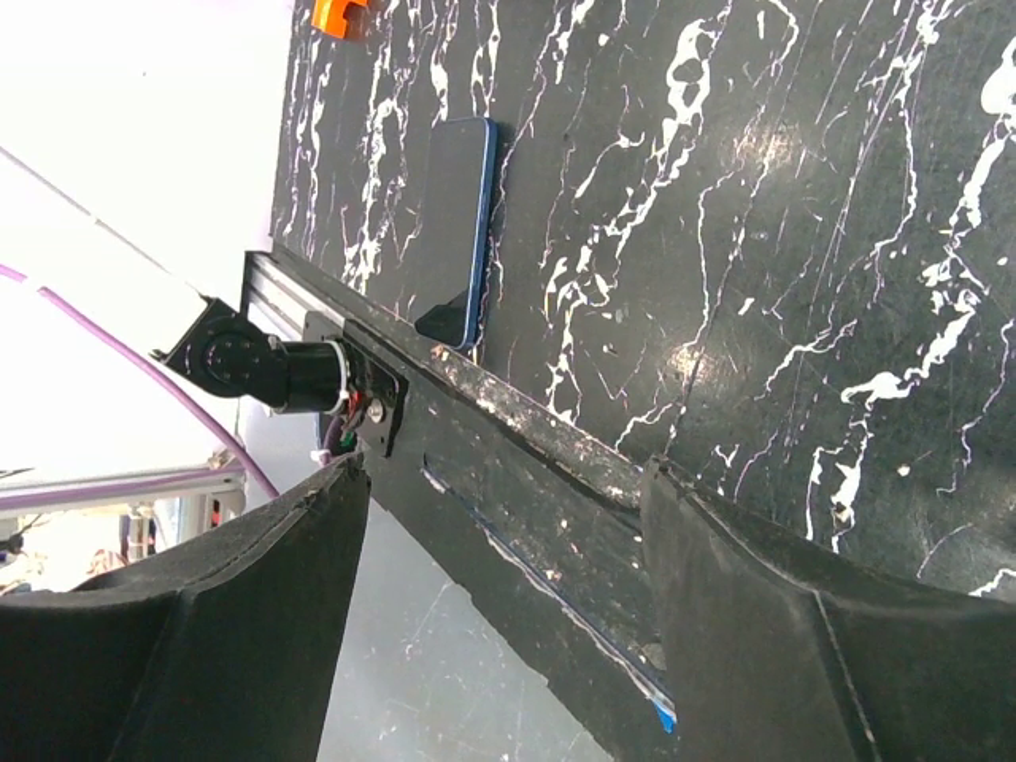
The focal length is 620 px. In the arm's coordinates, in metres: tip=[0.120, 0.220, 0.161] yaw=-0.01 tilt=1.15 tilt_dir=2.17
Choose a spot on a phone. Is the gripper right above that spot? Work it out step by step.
Phone: pixel (464, 143)
Where the gripper would land: (804, 436)
Gap right in the image ~ -0.213 m
Gap up in the image ~ 0.172 m
Image right, in the arm's axes = (cos(yaw), sin(yaw)) = (cos(-0.01), sin(-0.01)) = (1.000, -0.010)
Image up, in the arm's axes = (-sin(yaw), cos(yaw)) = (0.010, 1.000)
Move = gap right * image right + gap up * image up = -0.213 * (1.000, -0.010) + 0.172 * (0.010, 1.000) = (-0.211, 0.174) m
Target = tip + move = (0.120, 0.220) + (-0.211, 0.174) = (-0.091, 0.394) m
Length of the move = sqrt((-0.211)**2 + 0.174**2) = 0.273 m
Lined up (within 0.02 m)? 0.273 >= 0.02, so no
